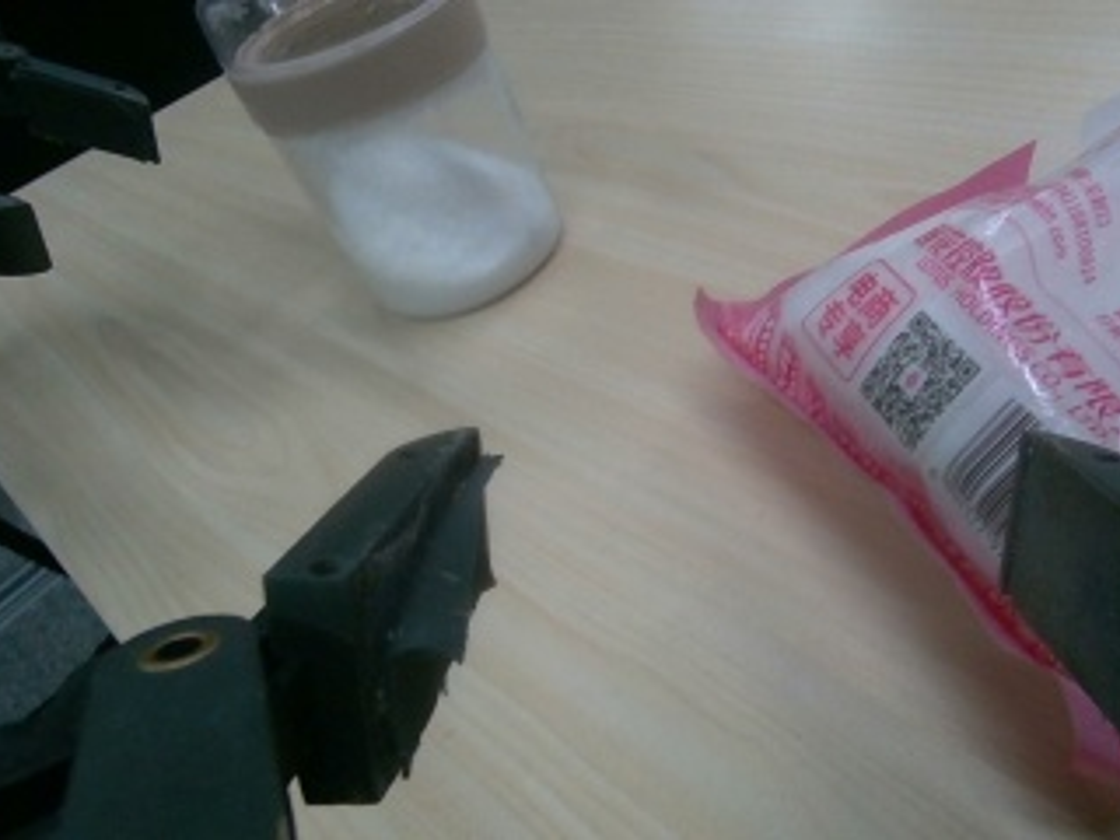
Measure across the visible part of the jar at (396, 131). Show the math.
Physical size ≈ 7.4 cm
Opposite edges: (290, 173), (505, 89)
Apparent size = √((505 − 290)² + (173 − 89)²) = 231 px
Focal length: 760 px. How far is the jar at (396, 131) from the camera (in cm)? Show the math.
Depth = focal length × physical size ÷ apparent size = 760 × 7.4 ÷ 231 = 24.3 cm
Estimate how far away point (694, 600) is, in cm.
17.9
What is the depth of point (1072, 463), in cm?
8.4
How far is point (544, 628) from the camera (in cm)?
18.3
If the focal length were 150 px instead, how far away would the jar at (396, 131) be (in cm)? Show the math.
Depth = focal length × physical size ÷ apparent size = 150 × 7.4 ÷ 231 = 4.8 cm
